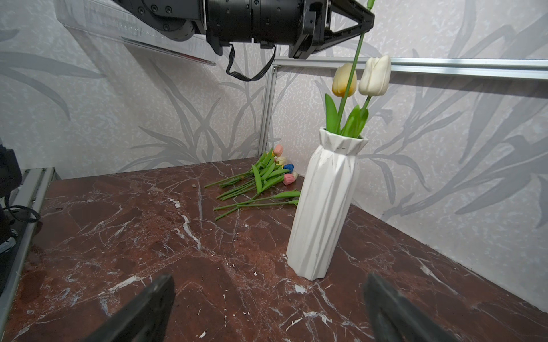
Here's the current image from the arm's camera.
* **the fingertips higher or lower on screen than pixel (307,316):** higher
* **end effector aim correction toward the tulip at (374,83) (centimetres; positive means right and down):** 13, -7
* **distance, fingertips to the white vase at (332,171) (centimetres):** 22
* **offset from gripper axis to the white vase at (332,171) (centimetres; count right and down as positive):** 10, 4
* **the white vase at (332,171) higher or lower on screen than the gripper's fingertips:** higher
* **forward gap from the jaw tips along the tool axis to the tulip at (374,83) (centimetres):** 19
